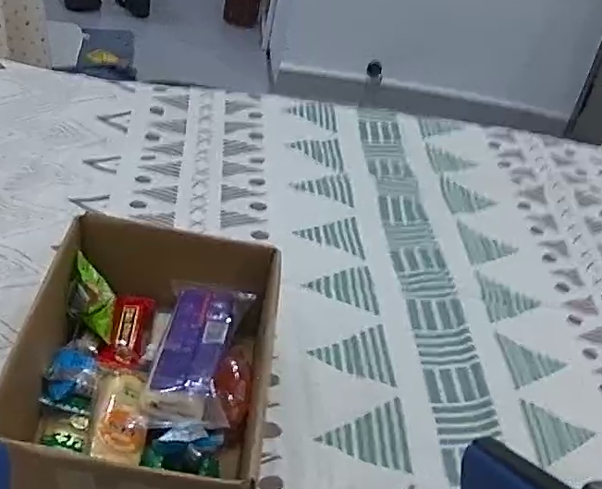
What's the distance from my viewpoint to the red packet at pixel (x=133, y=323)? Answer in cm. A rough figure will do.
51 cm.
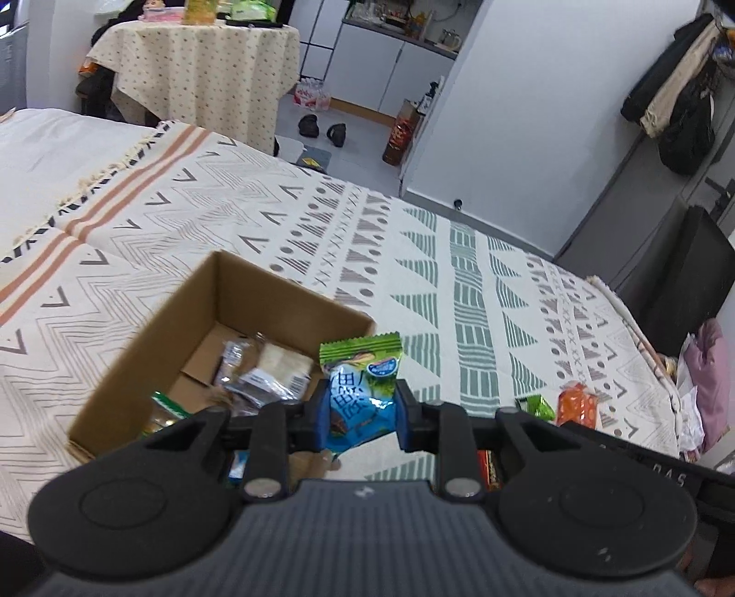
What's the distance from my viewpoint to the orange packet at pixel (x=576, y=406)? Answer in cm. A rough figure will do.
18 cm.
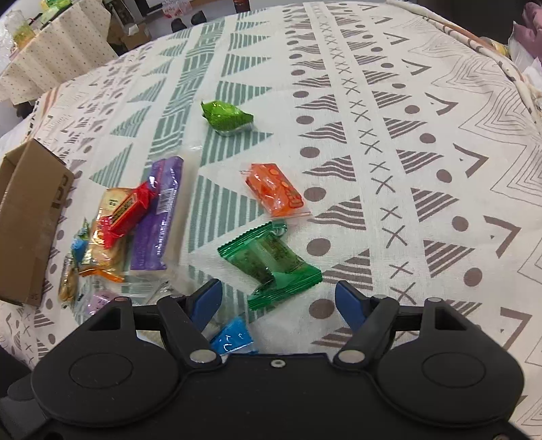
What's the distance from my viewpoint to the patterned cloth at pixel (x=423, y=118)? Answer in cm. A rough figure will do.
23 cm.
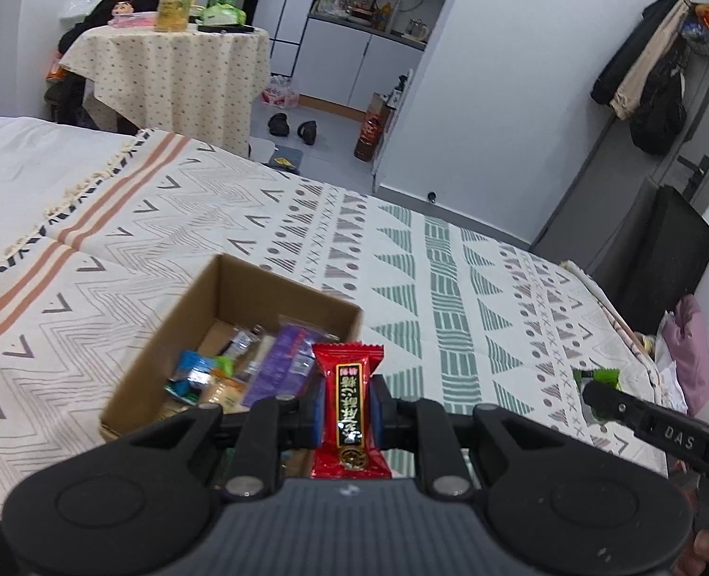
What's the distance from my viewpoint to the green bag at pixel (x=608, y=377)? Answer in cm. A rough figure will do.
19 cm.
